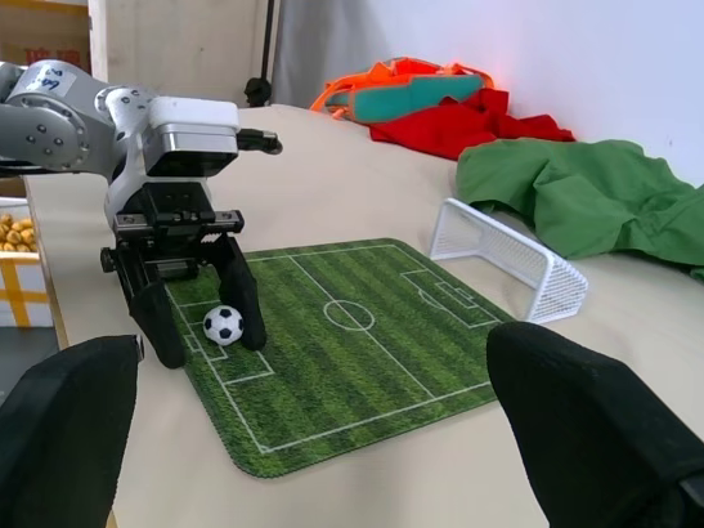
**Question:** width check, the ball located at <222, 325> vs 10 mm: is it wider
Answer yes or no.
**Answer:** yes

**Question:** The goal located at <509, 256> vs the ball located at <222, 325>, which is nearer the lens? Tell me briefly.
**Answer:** The ball.

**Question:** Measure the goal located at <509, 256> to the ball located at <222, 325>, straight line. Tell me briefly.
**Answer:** Just about 268 mm.

